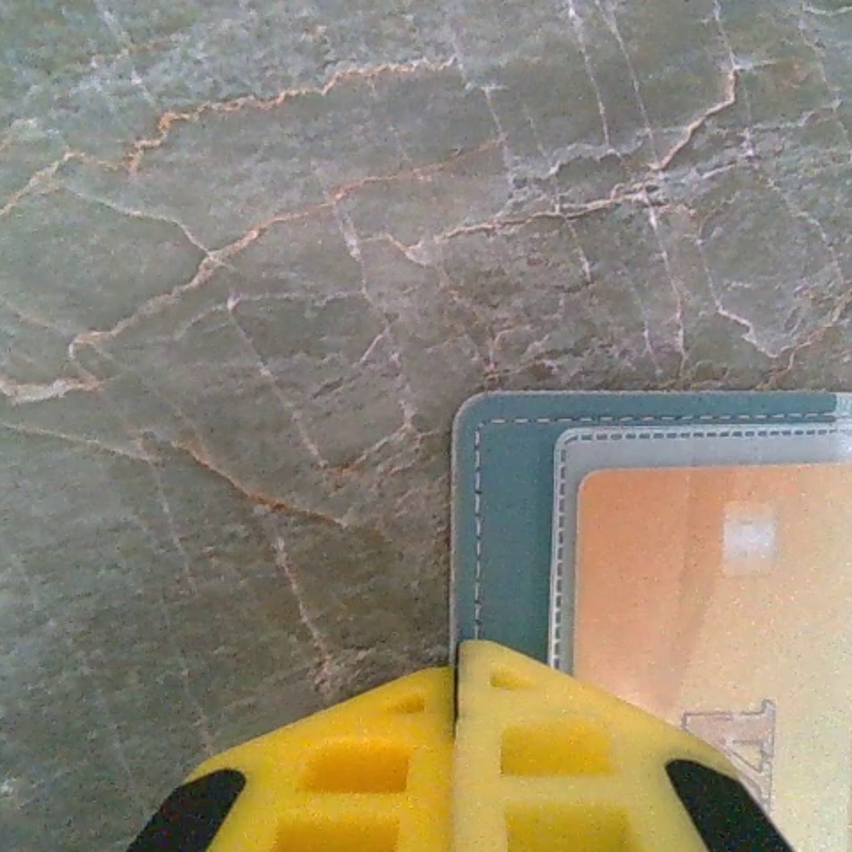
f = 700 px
Judging by the camera image, is 'the gripper is not to the left of the wallet' true or false?
false
Which way, right or left, should a helper shove the wallet, as seen by the camera, so the gap between it and the gripper grows?
right
If someone blew on the orange-gold credit card at (737, 586) from the side facing the middle of the photo, which way would it drift in the image, right or left?
right
